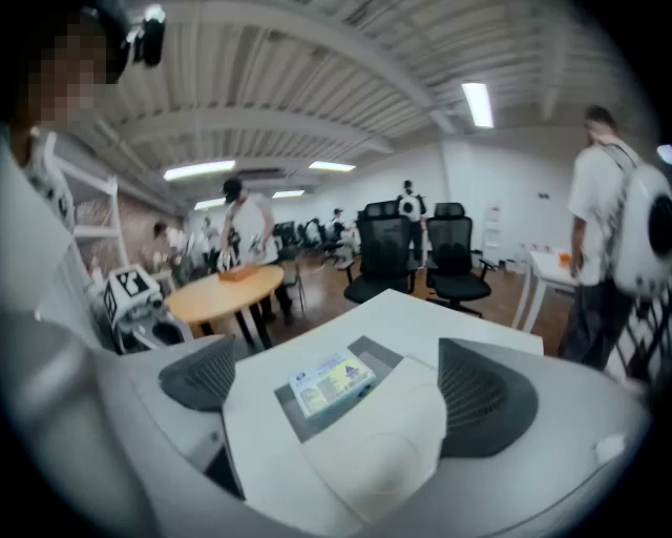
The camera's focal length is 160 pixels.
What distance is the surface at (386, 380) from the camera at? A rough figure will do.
About 0.23 m from the camera.
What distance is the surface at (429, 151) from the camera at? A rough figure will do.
About 2.55 m from the camera.
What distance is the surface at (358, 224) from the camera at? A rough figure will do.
About 1.52 m from the camera.
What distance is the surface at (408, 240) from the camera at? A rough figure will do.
About 1.36 m from the camera.
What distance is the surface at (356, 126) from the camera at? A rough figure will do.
About 2.42 m from the camera.
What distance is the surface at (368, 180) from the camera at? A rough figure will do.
About 3.83 m from the camera.
